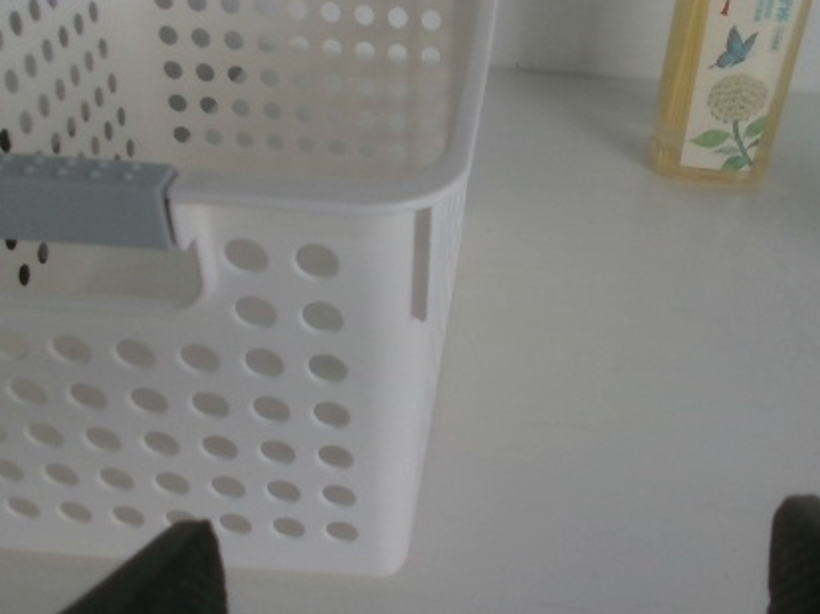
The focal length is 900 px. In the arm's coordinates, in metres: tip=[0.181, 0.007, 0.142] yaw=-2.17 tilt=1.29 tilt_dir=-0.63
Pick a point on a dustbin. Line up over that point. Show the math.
Dustbin: pixel (240, 284)
Where the gripper would land: below the picture
Error right in the picture ≈ -0.053 m
Error up in the picture ≈ 0.087 m
Picture right, in the arm's axes = (cos(yaw), sin(yaw)) = (cos(-2.17), sin(-2.17)) = (-0.564, -0.826)
Picture up, in the arm's axes = (-sin(yaw), cos(yaw)) = (0.826, -0.564)
Move = error right * picture right + error up * picture up = -0.053 * (-0.564, -0.826) + 0.087 * (0.826, -0.564) = (0.102, -0.005) m
Goal = tip + move = (0.181, 0.007) + (0.102, -0.005) = (0.283, 0.002) m
Distance to move = sqrt(0.102^2 + (-0.005)^2) = 0.102 m
Lined up to begin with (within 0.02 m)? 0.102 >= 0.02, so no
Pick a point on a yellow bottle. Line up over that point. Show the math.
Yellow bottle: pixel (737, 86)
Where the gripper would land: below the picture
Error right in the picture ≈ 0.136 m
Error up in the picture ≈ 0.359 m
Picture right, in the arm's axes = (cos(yaw), sin(yaw)) = (cos(-2.17), sin(-2.17)) = (-0.564, -0.826)
Picture up, in the arm's axes = (-sin(yaw), cos(yaw)) = (0.826, -0.564)
Move = error right * picture right + error up * picture up = 0.136 * (-0.564, -0.826) + 0.359 * (0.826, -0.564) = (0.220, -0.315) m
Goal = tip + move = (0.181, 0.007) + (0.220, -0.315) = (0.401, -0.308) m
Distance to move = sqrt(0.220^2 + (-0.315)^2) = 0.384 m
Lined up to begin with (within 0.02 m)? 0.384 >= 0.02, so no
